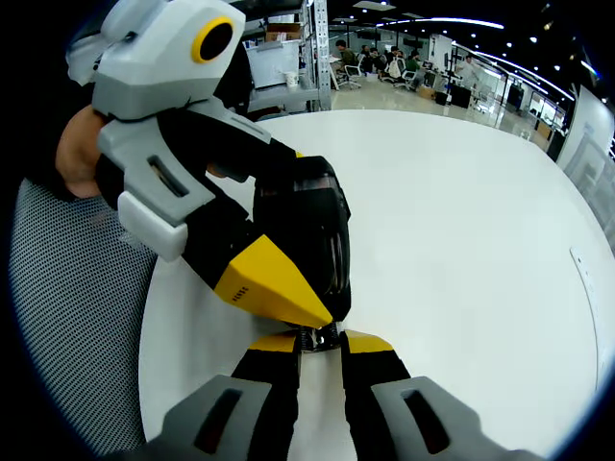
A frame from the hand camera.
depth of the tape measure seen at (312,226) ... 9.1 centimetres
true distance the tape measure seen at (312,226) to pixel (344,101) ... 315.0 centimetres
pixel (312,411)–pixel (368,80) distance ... 518.8 centimetres
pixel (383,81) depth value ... 343.8 centimetres
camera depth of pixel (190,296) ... 14.6 centimetres
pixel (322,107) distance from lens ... 74.7 centimetres
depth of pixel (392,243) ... 16.4 centimetres
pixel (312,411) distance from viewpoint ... 9.1 centimetres
